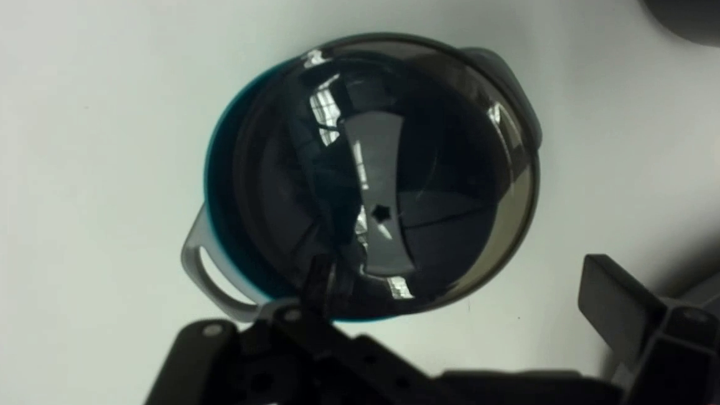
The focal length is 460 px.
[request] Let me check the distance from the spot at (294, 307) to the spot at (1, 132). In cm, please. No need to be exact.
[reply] Roughly 23 cm in a straight line.
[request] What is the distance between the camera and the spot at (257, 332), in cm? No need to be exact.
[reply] I'd estimate 12 cm.
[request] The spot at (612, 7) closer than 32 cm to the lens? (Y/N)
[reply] Y
